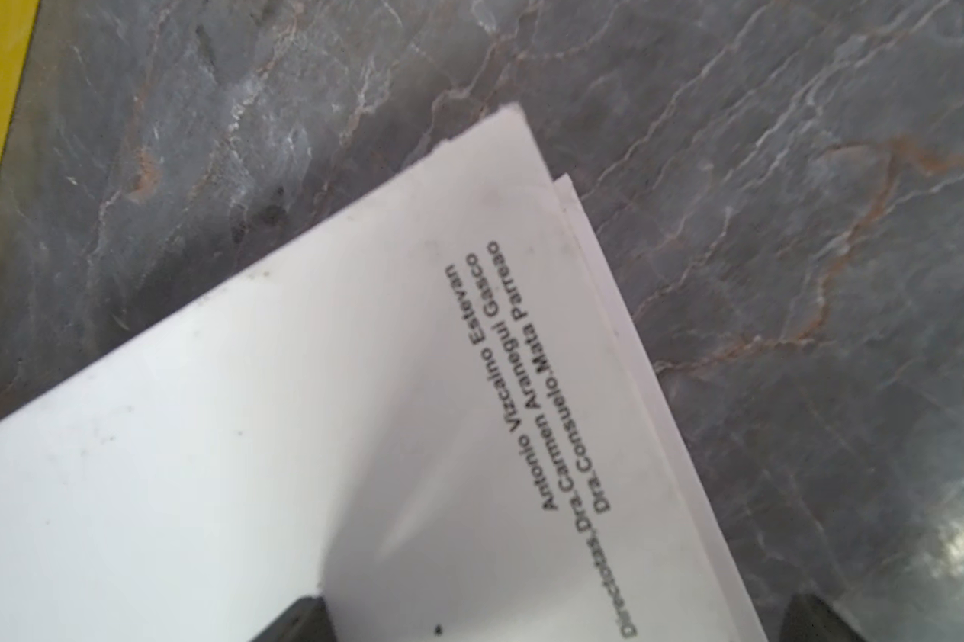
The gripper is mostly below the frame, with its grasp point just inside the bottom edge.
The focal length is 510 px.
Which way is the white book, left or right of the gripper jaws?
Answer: left
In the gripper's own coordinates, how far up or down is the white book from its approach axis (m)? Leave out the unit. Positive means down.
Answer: -0.035
